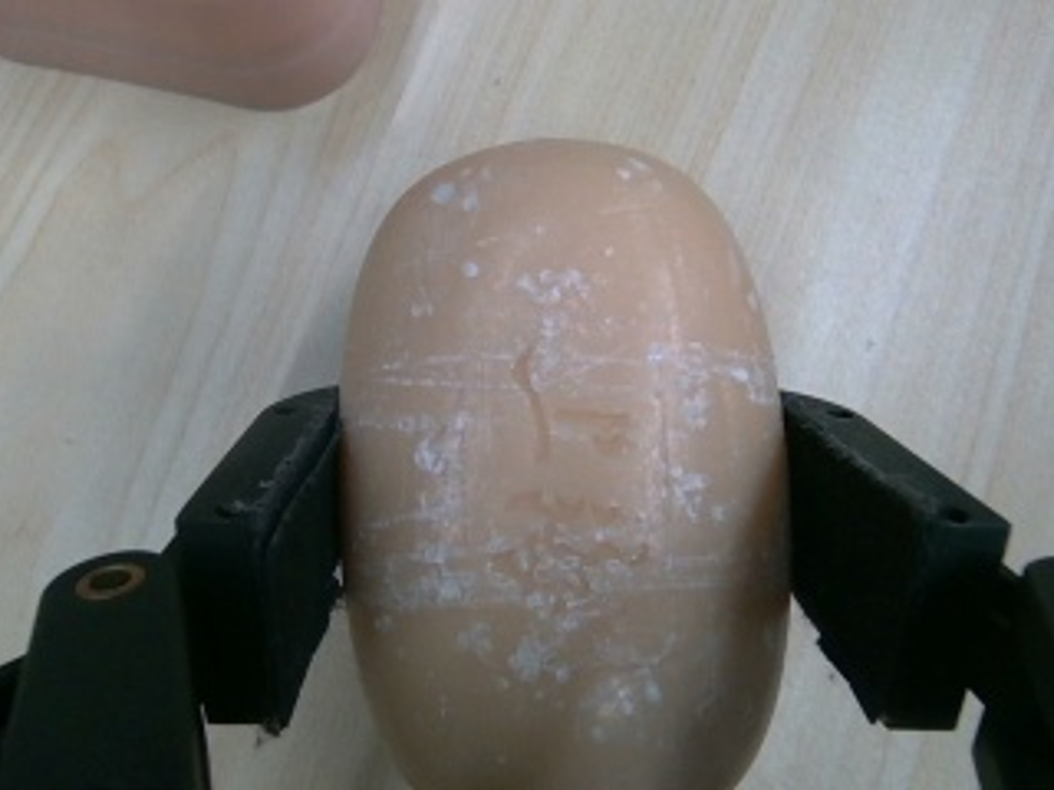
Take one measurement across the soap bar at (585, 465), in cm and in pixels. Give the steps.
Real span ≈ 5.1 cm
Edge pixels: (344, 465), (782, 465)
Span in the image = 782 - 344 = 438 px
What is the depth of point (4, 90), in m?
0.140
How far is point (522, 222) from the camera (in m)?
0.082
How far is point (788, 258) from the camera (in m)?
0.135
